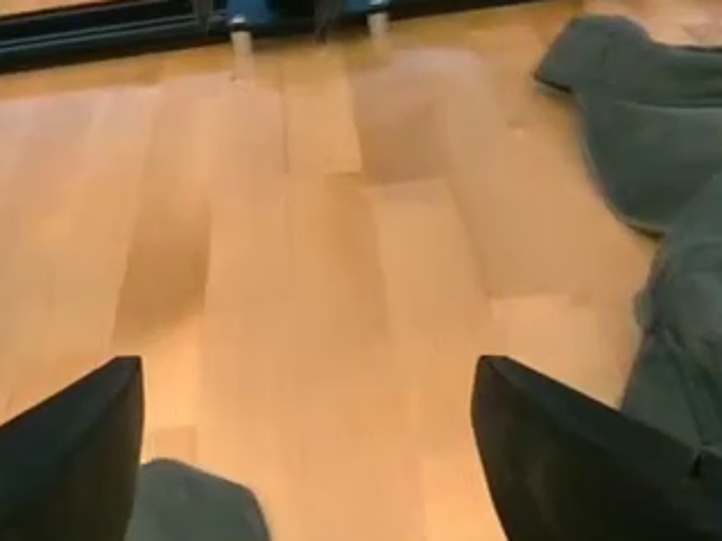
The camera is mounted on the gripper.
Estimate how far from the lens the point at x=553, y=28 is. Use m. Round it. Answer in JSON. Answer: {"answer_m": 0.56}
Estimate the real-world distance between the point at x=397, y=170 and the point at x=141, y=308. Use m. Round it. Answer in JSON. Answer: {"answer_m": 0.18}
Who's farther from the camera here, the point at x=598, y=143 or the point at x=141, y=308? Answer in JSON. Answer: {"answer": "point at x=598, y=143"}
